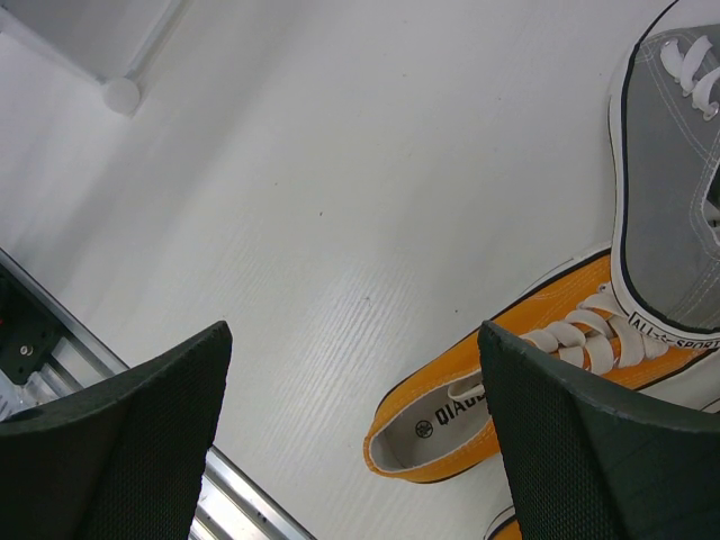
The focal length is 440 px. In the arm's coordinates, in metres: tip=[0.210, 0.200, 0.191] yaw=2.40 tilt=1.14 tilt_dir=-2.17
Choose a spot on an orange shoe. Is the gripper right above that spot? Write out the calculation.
Orange shoe: at (431, 430)
Spot straight below the gripper: (432, 360)
Gap right in the picture ≈ 0.000 m
Gap up in the picture ≈ -0.046 m
Picture right, in the arm's axes = (cos(yaw), sin(yaw)) = (cos(2.40), sin(2.40)) = (-0.737, 0.675)
Picture up, in the arm's axes = (-sin(yaw), cos(yaw)) = (-0.675, -0.737)
Move = gap right * picture right + gap up * picture up = 0.000 * (-0.737, 0.675) + (-0.046) * (-0.675, -0.737) = (0.031, 0.034) m
Target = tip + move = (0.210, 0.200) + (0.031, 0.034) = (0.241, 0.234) m
Length of the move = sqrt(0.031^2 + 0.034^2) = 0.046 m
Lined up (within 0.02 m)? 0.046 >= 0.02, so no
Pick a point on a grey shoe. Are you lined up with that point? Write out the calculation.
Grey shoe: at (666, 84)
Spot straight below the gripper: (432, 360)
Gap right in the picture ≈ 0.155 m
Gap up in the picture ≈ 0.151 m
Picture right, in the arm's axes = (cos(yaw), sin(yaw)) = (cos(2.40), sin(2.40)) = (-0.737, 0.675)
Picture up, in the arm's axes = (-sin(yaw), cos(yaw)) = (-0.675, -0.737)
Move = gap right * picture right + gap up * picture up = 0.155 * (-0.737, 0.675) + 0.151 * (-0.675, -0.737) = (-0.216, -0.007) m
Target = tip + move = (0.210, 0.200) + (-0.216, -0.007) = (-0.006, 0.193) m
Length of the move = sqrt((-0.216)^2 + (-0.007)^2) = 0.216 m
Lined up (within 0.02 m)? 0.216 >= 0.02, so no
